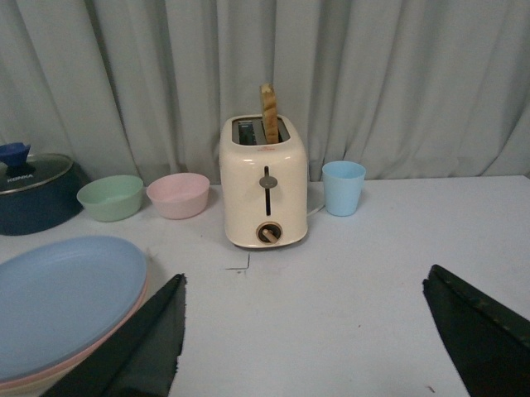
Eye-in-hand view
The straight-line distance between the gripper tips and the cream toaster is 0.345m.
